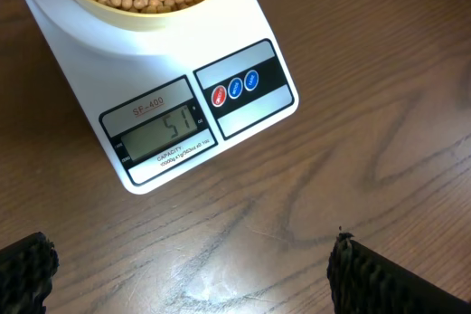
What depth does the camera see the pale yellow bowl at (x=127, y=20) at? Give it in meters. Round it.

Approx. 0.16 m.

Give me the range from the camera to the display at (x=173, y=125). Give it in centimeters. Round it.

Approx. 21 cm.

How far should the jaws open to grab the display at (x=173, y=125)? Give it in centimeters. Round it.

Approx. 2 cm.

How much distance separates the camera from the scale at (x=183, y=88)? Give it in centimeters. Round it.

Approx. 21 cm.

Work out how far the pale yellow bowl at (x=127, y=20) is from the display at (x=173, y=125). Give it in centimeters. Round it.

Approx. 8 cm.

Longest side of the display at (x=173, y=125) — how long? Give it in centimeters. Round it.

Approx. 5 cm.

